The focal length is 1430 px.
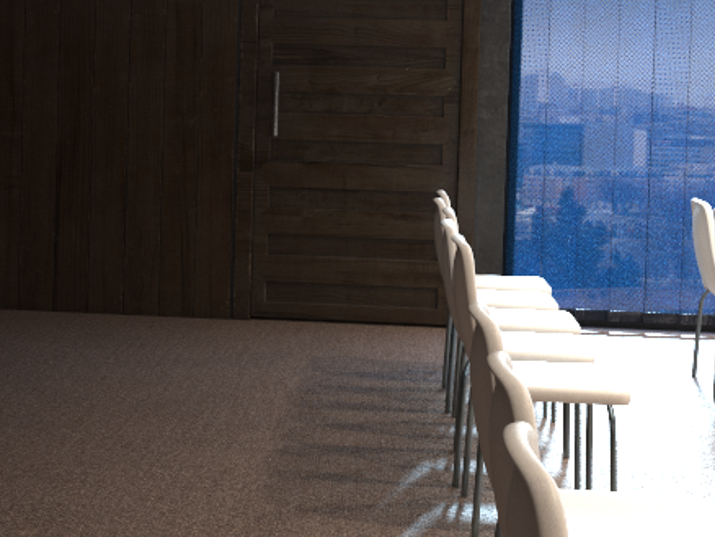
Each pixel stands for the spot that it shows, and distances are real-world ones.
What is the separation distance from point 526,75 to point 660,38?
2.65 ft

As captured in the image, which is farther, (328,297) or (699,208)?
(328,297)

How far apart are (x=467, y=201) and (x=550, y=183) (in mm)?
552

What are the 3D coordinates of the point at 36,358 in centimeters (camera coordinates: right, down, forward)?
(-159, 44, 706)

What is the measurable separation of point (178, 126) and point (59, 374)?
2208 mm

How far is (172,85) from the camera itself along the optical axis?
8.38 metres

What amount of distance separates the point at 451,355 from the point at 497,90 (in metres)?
2.59

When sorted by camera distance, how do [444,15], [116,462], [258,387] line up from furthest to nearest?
[444,15]
[258,387]
[116,462]

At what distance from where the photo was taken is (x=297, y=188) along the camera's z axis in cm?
848

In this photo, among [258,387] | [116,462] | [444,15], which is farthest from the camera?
[444,15]

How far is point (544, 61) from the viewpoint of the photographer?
853 cm

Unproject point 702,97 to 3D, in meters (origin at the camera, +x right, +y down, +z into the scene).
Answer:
(2.03, -1.01, 8.49)

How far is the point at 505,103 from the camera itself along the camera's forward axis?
8.34 m

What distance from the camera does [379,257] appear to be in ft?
27.9

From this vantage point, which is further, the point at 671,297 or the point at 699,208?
the point at 671,297

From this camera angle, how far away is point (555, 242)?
863cm

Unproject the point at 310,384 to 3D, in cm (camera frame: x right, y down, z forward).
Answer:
(-22, 53, 670)

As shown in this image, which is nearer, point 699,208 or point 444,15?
point 699,208

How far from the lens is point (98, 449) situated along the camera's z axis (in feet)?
17.4

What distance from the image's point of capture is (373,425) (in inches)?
233

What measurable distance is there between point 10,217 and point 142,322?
1063 mm

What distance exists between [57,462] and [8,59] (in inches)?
156

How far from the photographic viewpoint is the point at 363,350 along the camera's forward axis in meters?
7.67
